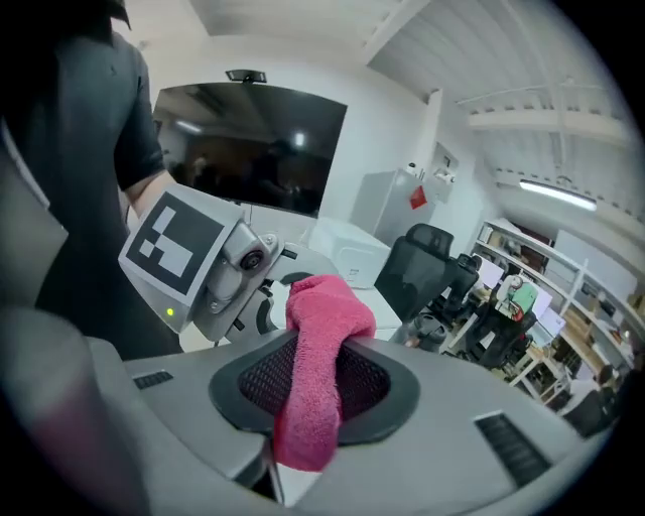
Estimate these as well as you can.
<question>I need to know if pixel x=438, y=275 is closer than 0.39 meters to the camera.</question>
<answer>No.</answer>
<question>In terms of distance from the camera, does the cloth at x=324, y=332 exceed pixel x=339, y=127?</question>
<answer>No.</answer>
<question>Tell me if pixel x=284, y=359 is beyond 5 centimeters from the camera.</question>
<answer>Yes.</answer>
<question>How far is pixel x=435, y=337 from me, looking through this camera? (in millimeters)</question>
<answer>275 millimeters.</answer>
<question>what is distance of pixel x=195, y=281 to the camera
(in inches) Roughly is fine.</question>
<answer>3 inches.</answer>
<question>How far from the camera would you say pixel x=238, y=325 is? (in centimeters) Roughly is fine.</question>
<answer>11 centimeters.</answer>
